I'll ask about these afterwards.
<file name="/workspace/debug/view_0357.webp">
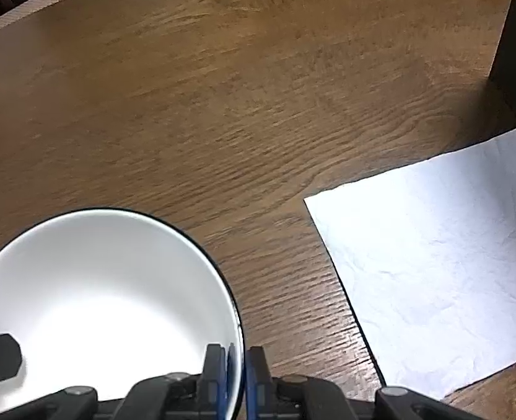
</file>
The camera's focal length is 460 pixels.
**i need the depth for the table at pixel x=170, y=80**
329 mm

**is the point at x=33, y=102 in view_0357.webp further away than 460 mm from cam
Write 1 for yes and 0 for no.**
0

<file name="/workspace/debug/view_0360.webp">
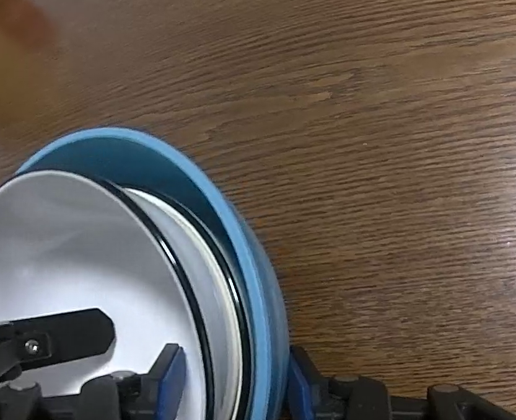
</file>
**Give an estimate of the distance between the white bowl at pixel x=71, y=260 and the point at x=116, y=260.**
17 mm

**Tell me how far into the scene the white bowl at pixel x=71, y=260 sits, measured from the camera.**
154 mm

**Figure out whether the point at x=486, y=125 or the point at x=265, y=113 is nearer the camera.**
The point at x=486, y=125

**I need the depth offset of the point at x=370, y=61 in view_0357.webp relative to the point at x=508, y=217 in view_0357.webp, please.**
77 mm

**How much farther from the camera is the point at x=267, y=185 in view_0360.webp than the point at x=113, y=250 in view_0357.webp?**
52 mm

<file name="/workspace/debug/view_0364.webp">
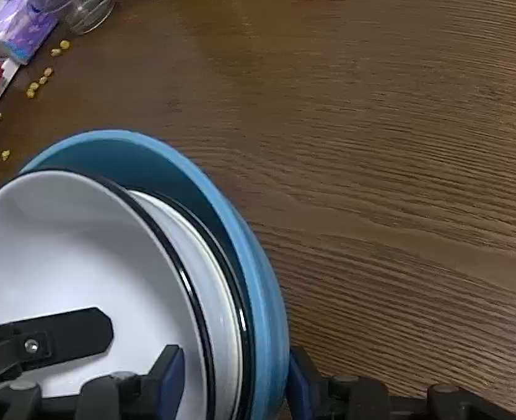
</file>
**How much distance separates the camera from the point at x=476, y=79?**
270 mm

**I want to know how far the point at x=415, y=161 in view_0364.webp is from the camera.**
265 mm

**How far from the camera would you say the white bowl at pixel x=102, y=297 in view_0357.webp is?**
167 mm

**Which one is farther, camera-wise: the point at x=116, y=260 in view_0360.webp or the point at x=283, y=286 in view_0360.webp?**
The point at x=283, y=286 in view_0360.webp

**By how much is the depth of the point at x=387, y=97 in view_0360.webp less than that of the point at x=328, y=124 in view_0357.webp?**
92 mm

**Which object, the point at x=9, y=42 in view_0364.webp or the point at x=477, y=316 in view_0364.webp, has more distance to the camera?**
The point at x=9, y=42 in view_0364.webp

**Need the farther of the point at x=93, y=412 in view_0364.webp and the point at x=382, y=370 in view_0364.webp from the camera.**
The point at x=382, y=370 in view_0364.webp

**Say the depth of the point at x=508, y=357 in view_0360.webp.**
147 mm

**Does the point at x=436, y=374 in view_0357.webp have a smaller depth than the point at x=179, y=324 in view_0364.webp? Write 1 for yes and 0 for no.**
0

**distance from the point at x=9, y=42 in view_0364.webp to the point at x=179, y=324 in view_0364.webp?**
475 mm

